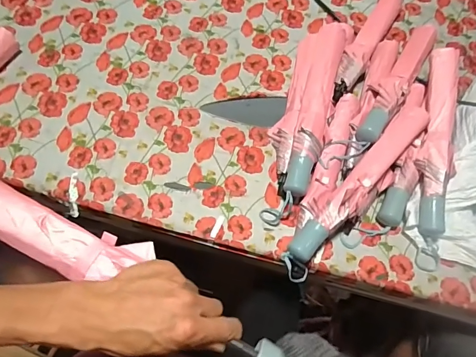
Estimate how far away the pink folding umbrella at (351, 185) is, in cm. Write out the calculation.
Edges: (420, 106), (288, 272)
Physical size ≈ 33.9 cm
Size in the image = √((420 − 288)² + (272 − 106)²) = 212 px
Focal length ≈ 380 px
Distance = focal length × physical size / size in the image = 380 × 33.9 / 212 = 60.8 cm
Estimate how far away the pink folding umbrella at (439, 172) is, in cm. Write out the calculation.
Edges: (439, 48), (430, 271)
Physical size ≈ 37.4 cm
Size in the image = √((439 − 430)² + (271 − 48)²) = 223 px
Distance = focal length × physical size / size in the image = 380 × 37.4 / 223 = 63.7 cm
